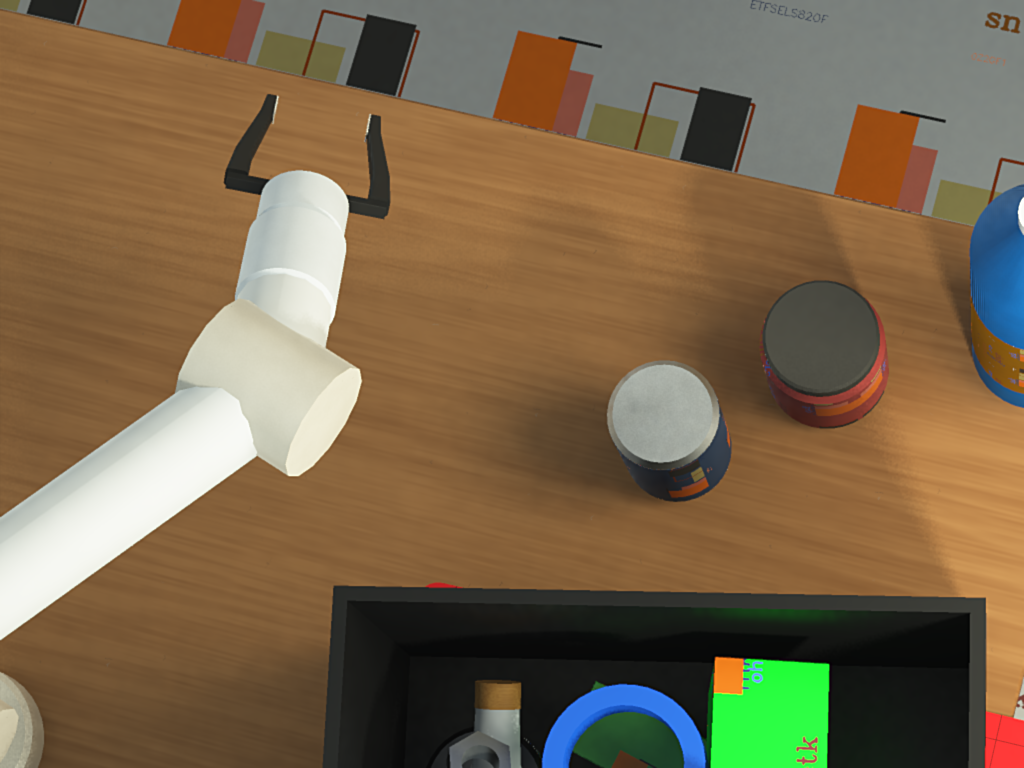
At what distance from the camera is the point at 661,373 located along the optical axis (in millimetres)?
2036

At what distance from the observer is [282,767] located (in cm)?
212.1

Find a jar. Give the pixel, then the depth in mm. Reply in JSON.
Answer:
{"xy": [824, 354], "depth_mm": 2036}

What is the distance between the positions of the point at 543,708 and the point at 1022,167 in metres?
1.167

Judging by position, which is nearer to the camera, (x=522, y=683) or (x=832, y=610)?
(x=832, y=610)

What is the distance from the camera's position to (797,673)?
1.938 m

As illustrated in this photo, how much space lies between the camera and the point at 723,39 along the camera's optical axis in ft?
10.329

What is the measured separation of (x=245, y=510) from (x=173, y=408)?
302 mm

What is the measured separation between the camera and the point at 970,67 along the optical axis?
3102 mm

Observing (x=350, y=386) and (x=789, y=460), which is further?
(x=789, y=460)

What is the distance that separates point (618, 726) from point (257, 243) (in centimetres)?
39.0

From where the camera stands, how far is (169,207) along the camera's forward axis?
2234 millimetres

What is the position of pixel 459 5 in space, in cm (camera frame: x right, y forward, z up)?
(-5.4, 320.0, 39.1)

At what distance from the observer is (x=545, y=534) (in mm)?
2134

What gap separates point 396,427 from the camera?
2169 millimetres

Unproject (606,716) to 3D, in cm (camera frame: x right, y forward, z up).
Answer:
(6.1, 201.1, -21.6)

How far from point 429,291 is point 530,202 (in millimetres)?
96
